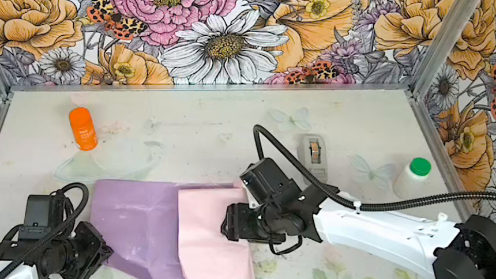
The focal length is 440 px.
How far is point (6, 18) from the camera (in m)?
1.120
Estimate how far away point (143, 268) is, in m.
0.903
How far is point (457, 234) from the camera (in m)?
0.490
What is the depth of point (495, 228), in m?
0.483
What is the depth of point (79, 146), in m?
1.099
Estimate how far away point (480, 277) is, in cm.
45.5
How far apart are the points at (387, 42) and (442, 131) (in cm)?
28.2
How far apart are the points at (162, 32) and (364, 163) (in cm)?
61.1
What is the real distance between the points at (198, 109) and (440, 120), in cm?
66.4
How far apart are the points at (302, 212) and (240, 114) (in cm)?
58.0
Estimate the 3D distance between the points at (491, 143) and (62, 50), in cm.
108.0
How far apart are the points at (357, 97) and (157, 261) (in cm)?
73.3
